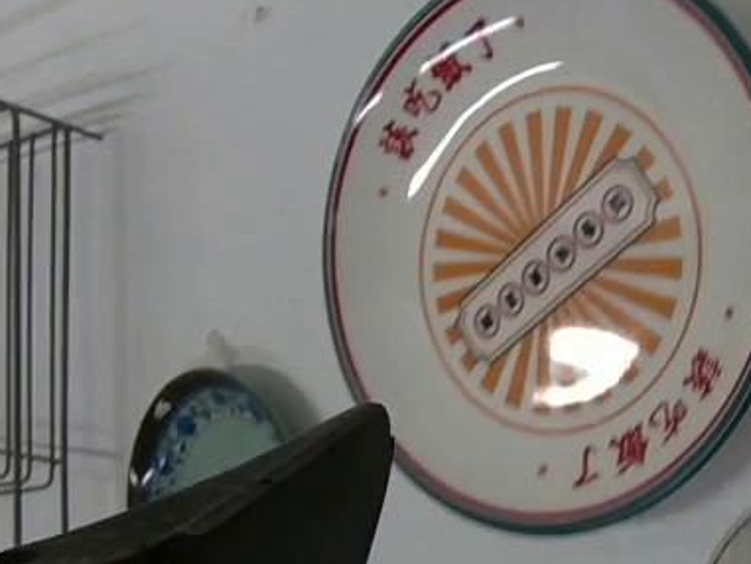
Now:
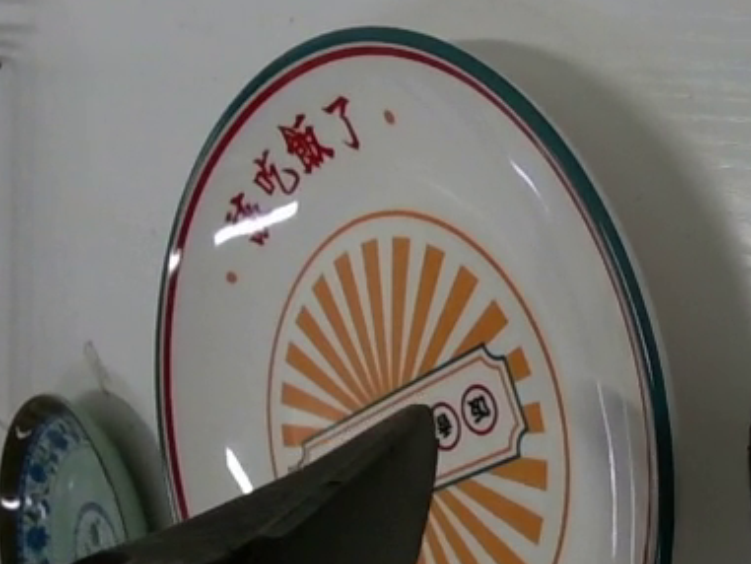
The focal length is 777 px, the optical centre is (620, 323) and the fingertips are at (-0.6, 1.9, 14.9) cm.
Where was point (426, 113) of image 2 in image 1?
[556, 7]
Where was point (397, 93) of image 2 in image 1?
[529, 0]
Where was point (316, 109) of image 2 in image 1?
[458, 36]
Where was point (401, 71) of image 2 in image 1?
out of view
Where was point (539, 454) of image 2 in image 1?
[671, 213]
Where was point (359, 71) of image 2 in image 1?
out of view
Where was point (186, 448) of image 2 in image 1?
[355, 341]
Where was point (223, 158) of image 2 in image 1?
[377, 98]
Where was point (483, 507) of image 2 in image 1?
[631, 274]
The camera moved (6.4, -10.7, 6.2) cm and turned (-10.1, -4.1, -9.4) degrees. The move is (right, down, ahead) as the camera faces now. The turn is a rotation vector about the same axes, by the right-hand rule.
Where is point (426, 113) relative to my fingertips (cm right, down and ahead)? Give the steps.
Match in image 1: (556, 7)
Lens distortion: small
With the camera's turn undone = (556, 7) rotated by (10.1, 4.1, 9.4) degrees = (678, -168)
Disparity in y = -168 - 113 = -281 px
Pixels from centre = -168 - 323 = -491 px
Depth = (focal length · move down - pixels from centre · move ahead) / disparity = (777 · (-10.7) - (-491) · 6.2) / (-281) = (-8313.9 - (-3044.2)) / (-281) = -5269.7 / (-281) = 18.8 cm
Right of the camera = (x - centre x) · depth / focal length = (426 - 620) · 18.8 / 777 = -4.7 cm
Down from the camera = (y - centre y) · depth / focal length = (113 - 323) · 18.8 / 777 = -5.1 cm
Offset = (right, down, depth) - fingertips = (-4.7, -5.1, 18.8) - (-0.6, 1.9, 14.9) = (-4.1, -7.0, 3.9) cm
Would the fingertips close on that exact spot? no
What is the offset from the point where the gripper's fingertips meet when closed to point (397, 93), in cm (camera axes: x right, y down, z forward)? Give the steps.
Match in image 1: (529, 0)
Lens distortion: small
With the camera's turn undone = (529, 0) rotated by (10.1, 4.1, 9.4) degrees = (650, -180)
Disparity in y = -180 - 93 = -273 px
Pixels from centre = -180 - 323 = -503 px
Depth = (focal length · move down - pixels from centre · move ahead) / disparity = (777 · (-10.7) - (-503) · 6.2) / (-273) = (-8313.9 - (-3118.6)) / (-273) = -5195.3 / (-273) = 19.0 cm
Right of the camera = (x - centre x) · depth / focal length = (397 - 620) · 19.0 / 777 = -5.5 cm
Down from the camera = (y - centre y) · depth / focal length = (93 - 323) · 19.0 / 777 = -5.6 cm
Offset = (right, down, depth) - fingertips = (-5.5, -5.6, 19.0) - (-0.6, 1.9, 14.9) = (-4.9, -7.5, 4.1) cm
Would the fingertips close on that exact spot? no
